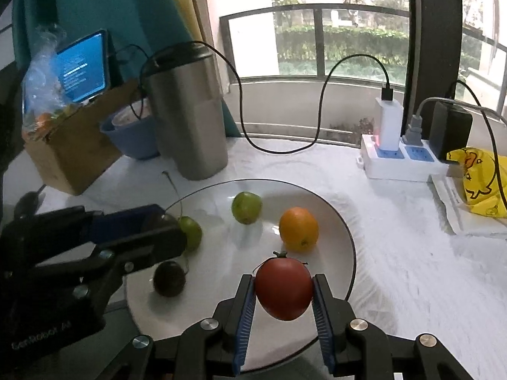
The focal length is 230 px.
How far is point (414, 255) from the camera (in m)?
0.178
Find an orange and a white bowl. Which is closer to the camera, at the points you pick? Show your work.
Orange: at (299, 229), depth ≈ 17.1 cm
White bowl: at (232, 247), depth ≈ 19.8 cm
Comparison: 17.1 < 19.8
Closer to the camera: orange
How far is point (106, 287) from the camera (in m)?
0.074
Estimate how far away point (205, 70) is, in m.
0.201
